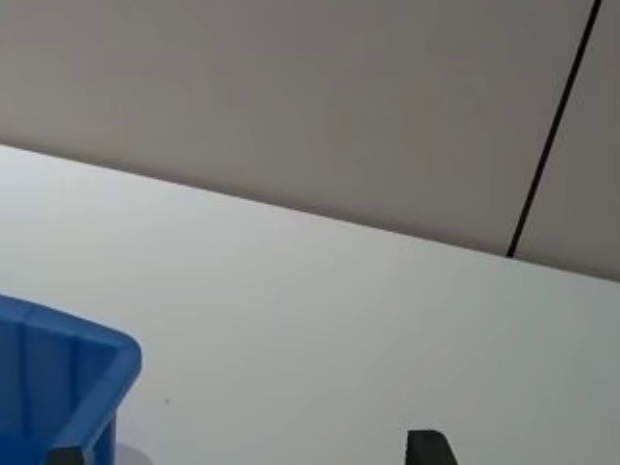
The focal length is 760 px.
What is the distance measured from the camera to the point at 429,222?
0.546 metres

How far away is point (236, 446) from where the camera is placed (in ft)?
1.157

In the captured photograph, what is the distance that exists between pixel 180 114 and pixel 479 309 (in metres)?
0.244

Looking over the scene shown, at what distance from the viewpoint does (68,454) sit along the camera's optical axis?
16.2 cm

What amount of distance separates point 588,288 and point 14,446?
37.3cm

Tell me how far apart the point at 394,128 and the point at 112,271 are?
20.8 cm

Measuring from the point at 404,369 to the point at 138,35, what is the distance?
0.286 metres

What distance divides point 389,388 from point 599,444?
107mm

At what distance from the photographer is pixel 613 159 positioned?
0.499 meters

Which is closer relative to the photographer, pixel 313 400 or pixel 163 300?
pixel 313 400

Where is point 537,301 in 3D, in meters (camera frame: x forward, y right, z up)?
(0.497, 0.143, -0.044)

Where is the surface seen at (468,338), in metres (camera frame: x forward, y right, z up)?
(0.454, 0.091, -0.062)

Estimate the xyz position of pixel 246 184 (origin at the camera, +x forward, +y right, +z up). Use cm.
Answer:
(55.9, -4.7, 3.5)

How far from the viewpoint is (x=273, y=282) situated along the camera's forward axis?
471mm

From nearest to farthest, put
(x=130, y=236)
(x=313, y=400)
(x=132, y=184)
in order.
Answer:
(x=313, y=400) → (x=130, y=236) → (x=132, y=184)

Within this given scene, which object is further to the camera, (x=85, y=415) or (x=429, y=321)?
(x=429, y=321)

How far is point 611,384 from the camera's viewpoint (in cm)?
43.8

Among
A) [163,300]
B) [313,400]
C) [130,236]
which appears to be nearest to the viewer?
[313,400]

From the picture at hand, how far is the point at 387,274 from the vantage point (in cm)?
49.6

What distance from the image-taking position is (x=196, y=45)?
0.514m

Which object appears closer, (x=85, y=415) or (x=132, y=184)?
(x=85, y=415)

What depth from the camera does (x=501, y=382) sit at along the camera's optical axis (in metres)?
0.425

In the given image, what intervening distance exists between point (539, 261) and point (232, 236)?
0.213 meters
